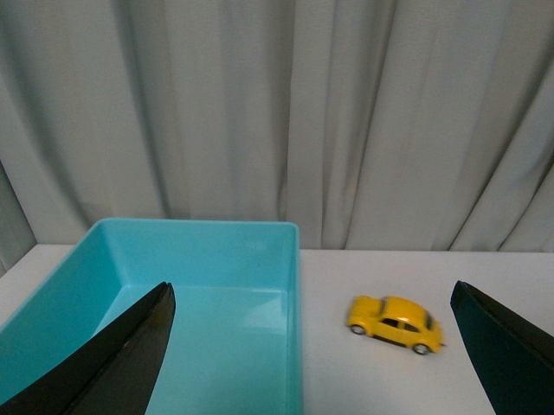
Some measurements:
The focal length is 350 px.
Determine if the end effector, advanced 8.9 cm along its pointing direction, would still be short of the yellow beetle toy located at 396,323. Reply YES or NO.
YES
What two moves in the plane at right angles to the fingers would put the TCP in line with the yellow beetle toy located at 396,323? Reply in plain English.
12.6 cm to the right and 23.3 cm down in the gripper's frame.
